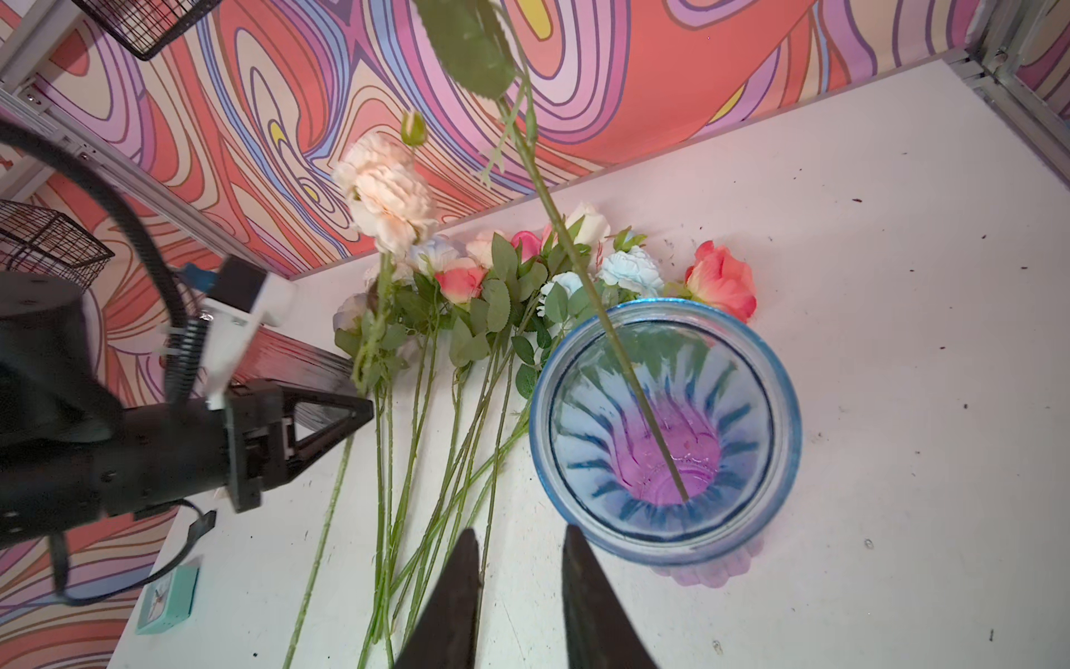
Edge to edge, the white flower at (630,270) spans 0.061 m.
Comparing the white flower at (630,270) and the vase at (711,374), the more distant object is the white flower.
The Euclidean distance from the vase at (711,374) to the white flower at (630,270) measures 0.226 m.
